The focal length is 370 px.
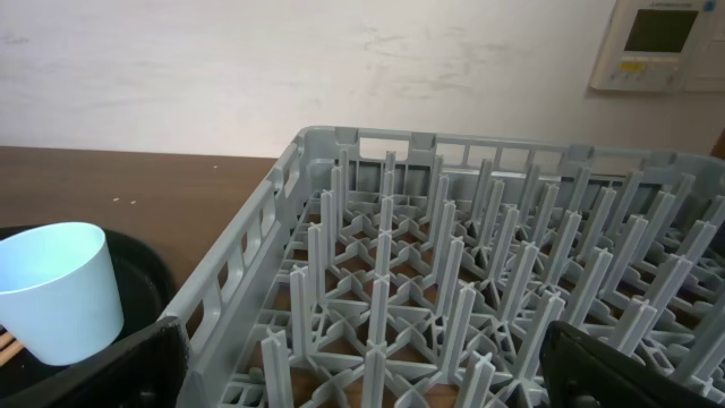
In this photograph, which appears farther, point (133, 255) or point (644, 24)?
point (644, 24)

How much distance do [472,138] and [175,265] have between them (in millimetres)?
369

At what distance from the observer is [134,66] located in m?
0.566

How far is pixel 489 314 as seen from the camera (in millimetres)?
316

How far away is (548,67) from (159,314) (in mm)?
597

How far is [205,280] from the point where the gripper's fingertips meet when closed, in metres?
0.152

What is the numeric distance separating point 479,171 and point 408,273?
0.179m

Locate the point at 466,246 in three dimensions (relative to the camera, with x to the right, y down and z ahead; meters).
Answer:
(0.121, 0.049, 0.417)

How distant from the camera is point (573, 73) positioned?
55.4cm

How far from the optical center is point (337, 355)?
0.268m

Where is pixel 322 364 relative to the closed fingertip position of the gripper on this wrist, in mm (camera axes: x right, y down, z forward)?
(-27, 84, 176)

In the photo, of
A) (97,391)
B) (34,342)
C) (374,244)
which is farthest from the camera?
(374,244)

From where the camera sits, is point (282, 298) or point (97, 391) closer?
point (97, 391)

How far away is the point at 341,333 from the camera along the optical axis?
11.49 inches

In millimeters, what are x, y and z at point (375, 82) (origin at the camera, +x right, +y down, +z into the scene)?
(25, -187, 569)

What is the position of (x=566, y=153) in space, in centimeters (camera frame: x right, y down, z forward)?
(25.5, -6.1, 44.8)

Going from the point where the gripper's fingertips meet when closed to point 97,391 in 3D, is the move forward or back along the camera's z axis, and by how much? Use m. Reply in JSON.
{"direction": "back", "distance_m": 0.031}

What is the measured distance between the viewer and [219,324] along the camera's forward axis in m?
0.238

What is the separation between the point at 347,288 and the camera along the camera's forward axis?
13.23 inches

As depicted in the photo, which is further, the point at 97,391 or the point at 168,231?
the point at 168,231

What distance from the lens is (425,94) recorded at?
576 millimetres

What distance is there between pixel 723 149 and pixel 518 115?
0.343m

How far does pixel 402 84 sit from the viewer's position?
1.868 feet

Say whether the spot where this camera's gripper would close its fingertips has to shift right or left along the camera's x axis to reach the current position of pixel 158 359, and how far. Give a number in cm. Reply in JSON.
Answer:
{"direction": "left", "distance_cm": 4.5}

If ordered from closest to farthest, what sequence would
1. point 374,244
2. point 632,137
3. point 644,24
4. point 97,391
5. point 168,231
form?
point 97,391
point 374,244
point 168,231
point 644,24
point 632,137

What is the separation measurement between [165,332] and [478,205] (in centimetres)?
41.7

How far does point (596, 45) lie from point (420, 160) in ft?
1.067
